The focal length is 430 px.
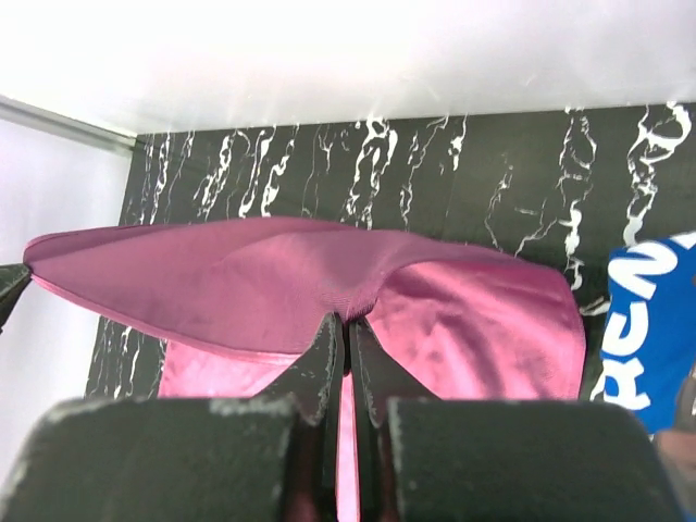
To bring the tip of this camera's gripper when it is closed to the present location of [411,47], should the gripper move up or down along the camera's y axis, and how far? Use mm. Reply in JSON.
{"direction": "up", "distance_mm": 149}

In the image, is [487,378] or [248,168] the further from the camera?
[248,168]

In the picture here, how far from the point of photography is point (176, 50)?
0.32 metres

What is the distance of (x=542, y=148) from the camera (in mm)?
295

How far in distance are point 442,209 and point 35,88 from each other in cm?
53.4

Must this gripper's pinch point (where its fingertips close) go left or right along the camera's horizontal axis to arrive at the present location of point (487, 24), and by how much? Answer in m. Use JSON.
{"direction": "right", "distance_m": 0.070}

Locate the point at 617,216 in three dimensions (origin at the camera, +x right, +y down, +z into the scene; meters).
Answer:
(0.164, -0.030, 0.262)

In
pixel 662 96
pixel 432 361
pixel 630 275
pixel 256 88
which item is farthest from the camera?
pixel 256 88

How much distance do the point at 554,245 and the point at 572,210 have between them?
0.083ft

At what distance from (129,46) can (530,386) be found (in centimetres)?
38.6

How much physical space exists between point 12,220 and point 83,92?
0.28m

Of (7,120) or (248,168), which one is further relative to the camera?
(7,120)

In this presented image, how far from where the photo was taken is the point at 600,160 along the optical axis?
271mm

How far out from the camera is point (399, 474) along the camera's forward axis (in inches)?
1.24

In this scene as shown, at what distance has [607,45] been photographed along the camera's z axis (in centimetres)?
21.0

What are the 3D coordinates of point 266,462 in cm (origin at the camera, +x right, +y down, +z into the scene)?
(-0.7, 1.5, 3.3)

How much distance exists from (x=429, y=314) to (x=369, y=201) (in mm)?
120

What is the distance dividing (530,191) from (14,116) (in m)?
0.72

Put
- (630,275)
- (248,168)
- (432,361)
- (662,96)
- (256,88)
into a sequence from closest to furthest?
(630,275)
(662,96)
(432,361)
(256,88)
(248,168)

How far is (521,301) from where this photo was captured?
286mm

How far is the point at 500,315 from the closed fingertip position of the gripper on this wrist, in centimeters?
18.1

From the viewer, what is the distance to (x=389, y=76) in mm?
295

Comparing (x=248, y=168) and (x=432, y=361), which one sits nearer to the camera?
(x=432, y=361)

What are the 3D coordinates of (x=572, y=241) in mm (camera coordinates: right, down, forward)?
(144, -15, 276)

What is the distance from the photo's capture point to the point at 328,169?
1.380ft

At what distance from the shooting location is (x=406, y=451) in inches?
1.25

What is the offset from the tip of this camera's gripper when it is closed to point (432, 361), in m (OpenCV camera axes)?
(0.062, 0.053, 0.173)
